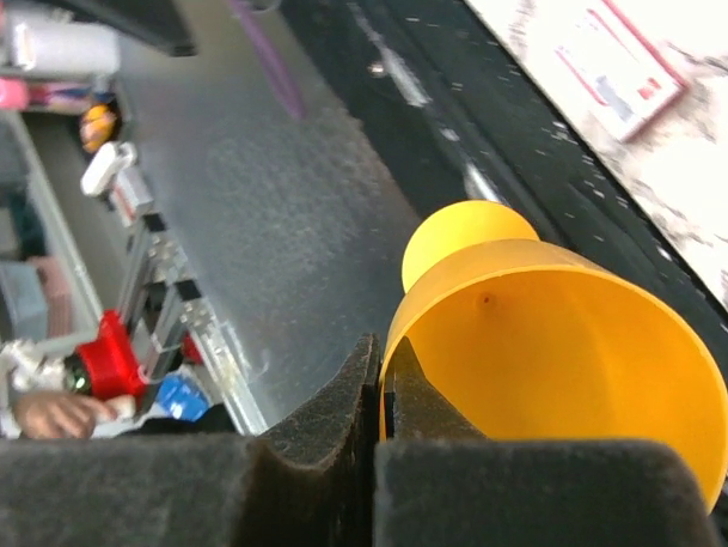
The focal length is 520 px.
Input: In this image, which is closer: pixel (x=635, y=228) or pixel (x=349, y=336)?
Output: pixel (x=635, y=228)
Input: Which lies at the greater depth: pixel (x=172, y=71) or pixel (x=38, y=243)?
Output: pixel (x=38, y=243)
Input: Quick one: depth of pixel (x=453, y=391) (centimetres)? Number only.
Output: 17.6
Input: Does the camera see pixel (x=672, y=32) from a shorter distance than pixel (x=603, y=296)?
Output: no
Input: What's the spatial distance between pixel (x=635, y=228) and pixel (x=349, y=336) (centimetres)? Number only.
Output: 27.8
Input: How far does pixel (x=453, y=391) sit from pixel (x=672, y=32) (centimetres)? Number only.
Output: 20.6
